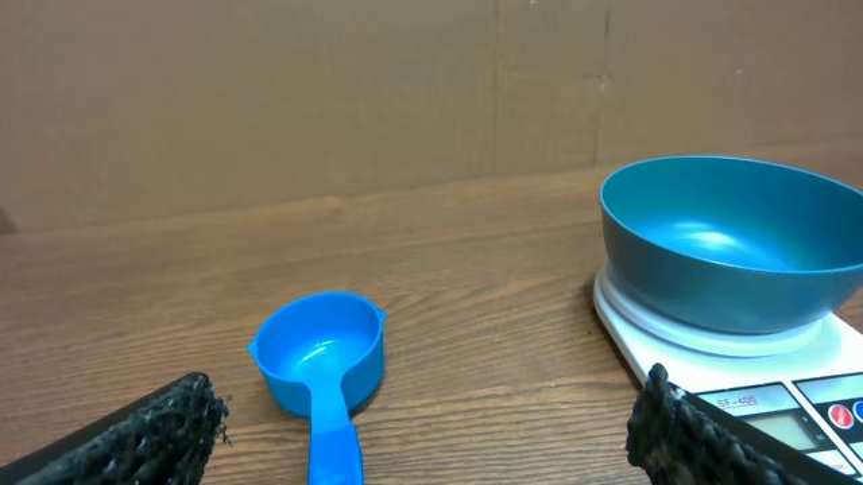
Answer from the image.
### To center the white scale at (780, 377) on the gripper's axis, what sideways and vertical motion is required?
right: 0.212 meters, then down: 0.117 meters

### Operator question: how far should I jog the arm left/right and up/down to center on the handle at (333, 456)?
left: 0.048 meters, then down: 0.115 meters

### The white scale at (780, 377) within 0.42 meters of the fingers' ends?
yes

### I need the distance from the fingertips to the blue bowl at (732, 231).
0.358 meters

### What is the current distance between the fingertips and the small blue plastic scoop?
0.255 meters

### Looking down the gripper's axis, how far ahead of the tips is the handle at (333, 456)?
0.075 meters

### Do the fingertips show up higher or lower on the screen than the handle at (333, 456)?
higher

